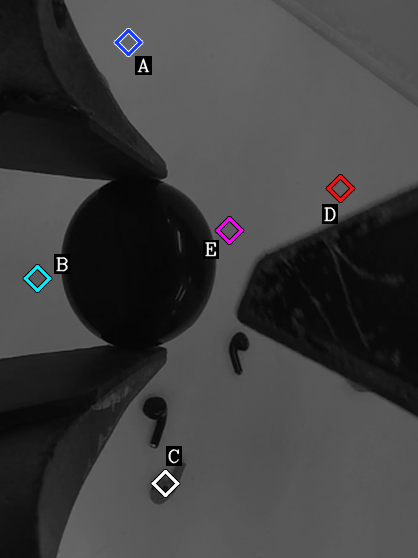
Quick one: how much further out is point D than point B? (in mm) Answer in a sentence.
My estimate is 169 mm.
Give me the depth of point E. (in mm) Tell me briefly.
Roughly 417 mm.
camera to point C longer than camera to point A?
no
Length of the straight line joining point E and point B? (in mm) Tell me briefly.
Estimated: 166 mm.
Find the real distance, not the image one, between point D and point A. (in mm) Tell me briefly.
Around 254 mm.
